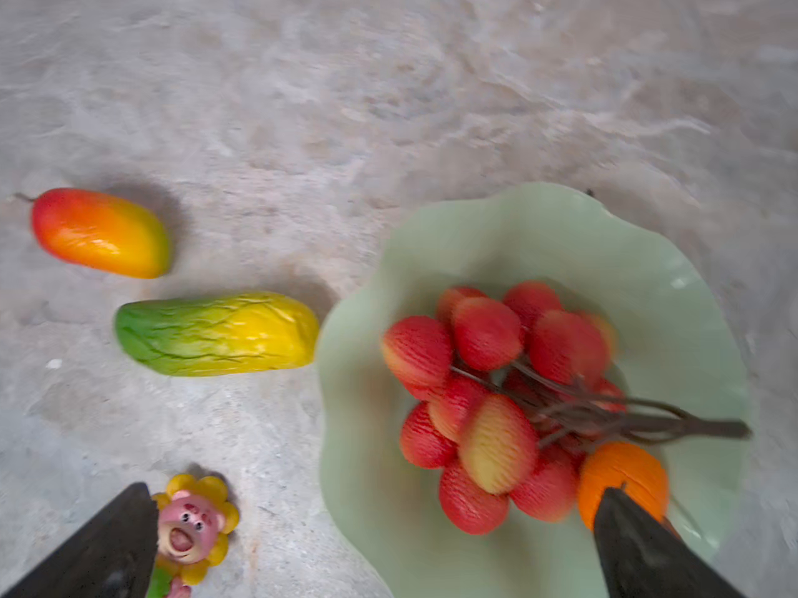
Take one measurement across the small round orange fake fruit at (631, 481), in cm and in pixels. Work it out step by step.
True size ≈ 4.5 cm
Edges: (577, 488), (667, 478)
Size in pixels = √((667 − 577)² + (488 − 478)²) = 91 px
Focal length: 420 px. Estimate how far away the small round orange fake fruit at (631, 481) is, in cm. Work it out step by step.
Distance = focal length × true size / size in pixels = 420 × 4.5 / 91 = 20.8 cm
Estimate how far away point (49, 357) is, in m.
0.289
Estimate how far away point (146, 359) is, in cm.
25.1
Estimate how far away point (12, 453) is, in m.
0.283
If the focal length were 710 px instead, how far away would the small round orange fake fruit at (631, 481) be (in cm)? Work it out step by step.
Distance = focal length × true size / size in pixels = 710 × 4.5 / 91 = 35.1 cm
